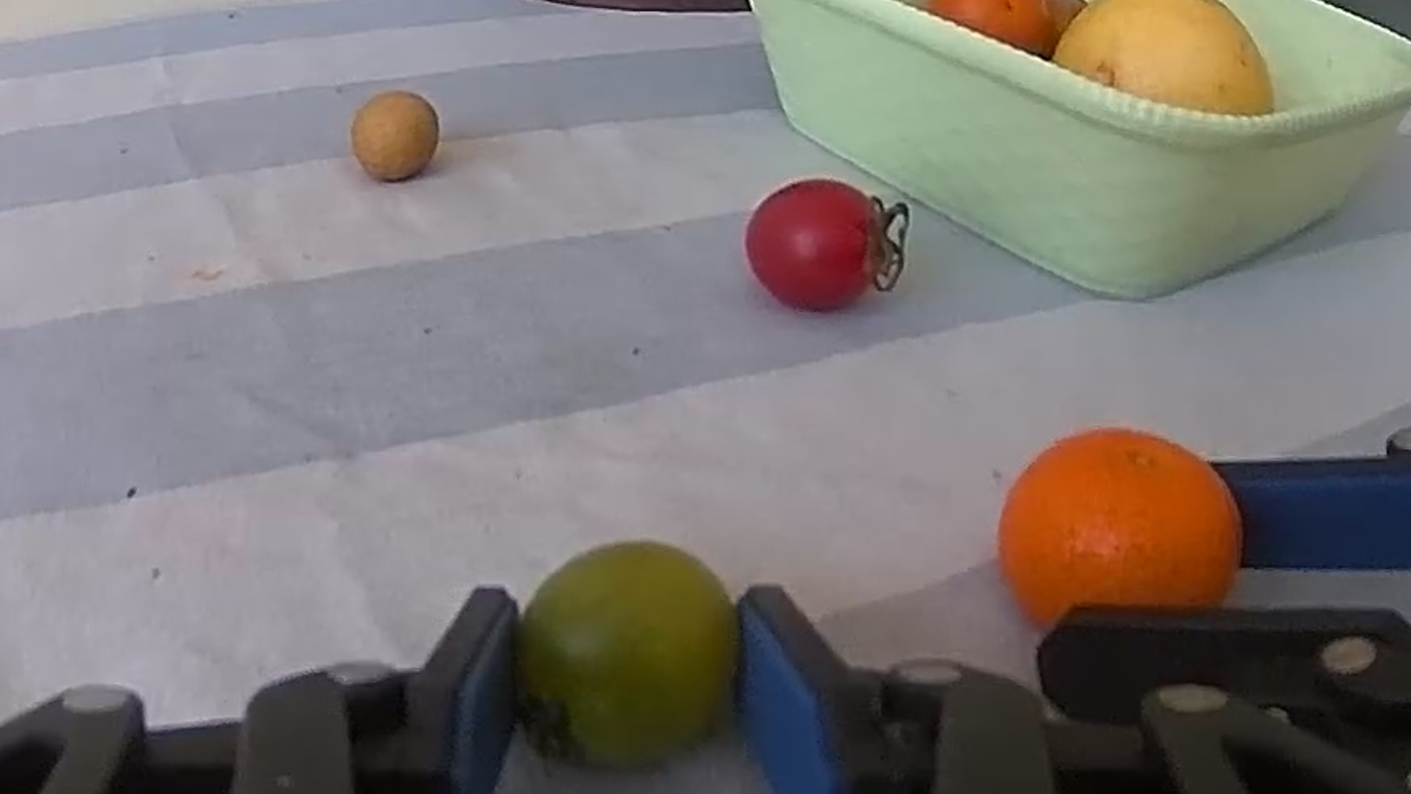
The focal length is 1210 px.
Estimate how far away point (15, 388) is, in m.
0.21
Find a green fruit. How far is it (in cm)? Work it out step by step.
Position in the image: (627, 646)
Endpoints: (626, 542), (626, 767)
Span in pixels = 767 - 542 = 225 px
Real span ≈ 2.8 cm
Depth = focal length · real span / span in pixels = 1210 · 2.8 / 225 = 15.1 cm
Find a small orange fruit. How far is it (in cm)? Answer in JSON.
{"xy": [1112, 515], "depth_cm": 16.5}
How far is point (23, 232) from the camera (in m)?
0.27
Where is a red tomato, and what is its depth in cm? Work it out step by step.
Position in the image: (825, 244)
Endpoints: (816, 311), (832, 179)
Span in pixels = √((832 - 816)² + (311 - 179)²) = 133 px
Real span ≈ 2.8 cm
Depth = focal length · real span / span in pixels = 1210 · 2.8 / 133 = 25.5 cm
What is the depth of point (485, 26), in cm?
42.7
